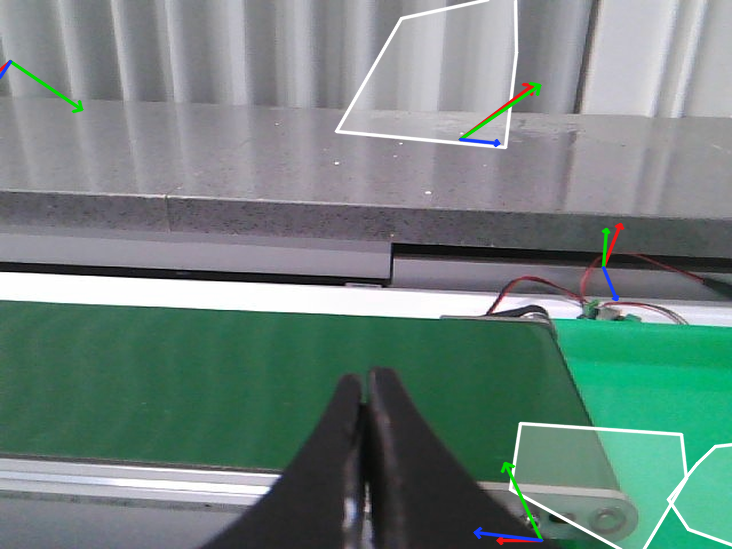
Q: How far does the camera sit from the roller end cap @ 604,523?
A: 0.256 meters
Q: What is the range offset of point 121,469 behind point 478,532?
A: 0.207 meters
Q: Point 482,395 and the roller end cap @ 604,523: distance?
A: 0.085 meters
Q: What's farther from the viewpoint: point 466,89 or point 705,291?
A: Point 466,89
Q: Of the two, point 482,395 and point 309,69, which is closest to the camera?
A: Point 482,395
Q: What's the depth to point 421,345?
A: 0.363 meters
